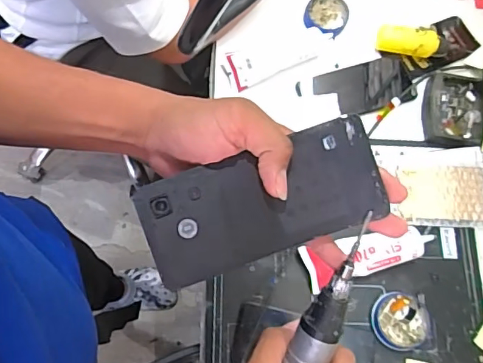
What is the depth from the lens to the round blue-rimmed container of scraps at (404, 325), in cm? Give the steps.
Edges: (370, 322), (431, 322)
Real span across the view ≈ 7.1 cm
Apparent span = 431 − 370 = 61 px
Focal length ≈ 470 px
Distance from the camera = focal length × real span / apparent span = 470 × 7.1 / 61 = 54.7 cm
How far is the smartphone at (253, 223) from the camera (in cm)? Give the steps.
Edges: (146, 240), (375, 158)
Real span across the view ≈ 16.3 cm
Apparent span = √((375 − 146)² + (240 − 158)²) = 243 px
Distance from the camera = focal length × real span / apparent span = 470 × 16.3 / 243 = 31.5 cm
